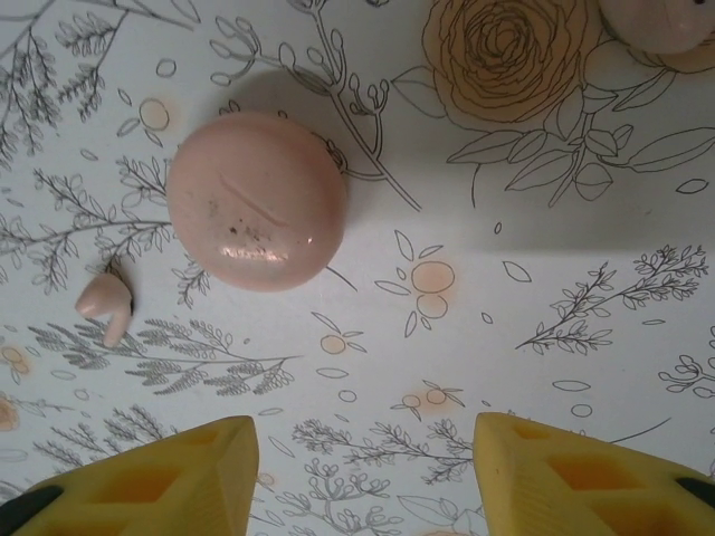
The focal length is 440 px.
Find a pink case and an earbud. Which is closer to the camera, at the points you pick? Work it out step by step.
Pink case: at (258, 201), depth ≈ 10.8 cm
Earbud: at (106, 307), depth ≈ 14.6 cm
Comparison: 10.8 < 14.6
Answer: pink case
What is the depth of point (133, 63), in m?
0.119
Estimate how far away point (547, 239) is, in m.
0.121
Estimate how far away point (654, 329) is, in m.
0.127
